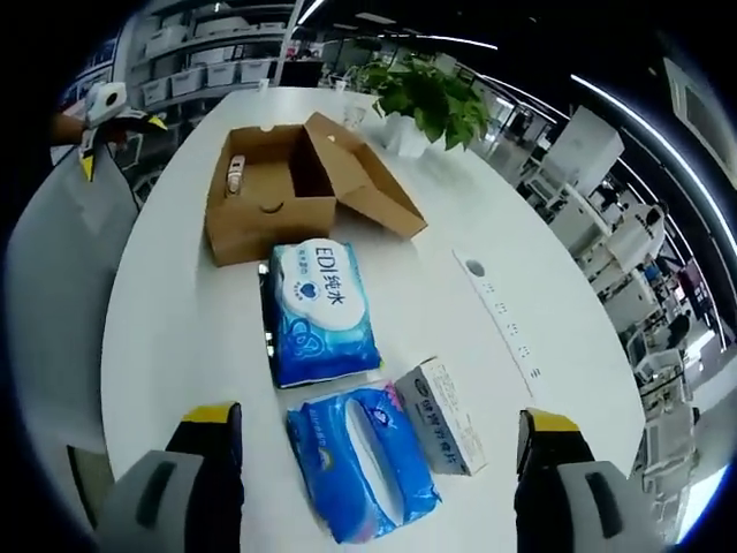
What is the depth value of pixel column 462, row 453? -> Maybe 16.9 centimetres.
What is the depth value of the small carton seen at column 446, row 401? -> Maybe 19.3 centimetres.
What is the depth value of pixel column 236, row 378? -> Maybe 20.3 centimetres.
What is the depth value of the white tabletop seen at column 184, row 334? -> Maybe 20.3 centimetres.
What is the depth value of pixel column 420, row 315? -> Maybe 31.9 centimetres.
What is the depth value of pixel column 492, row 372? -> Maybe 30.1 centimetres.
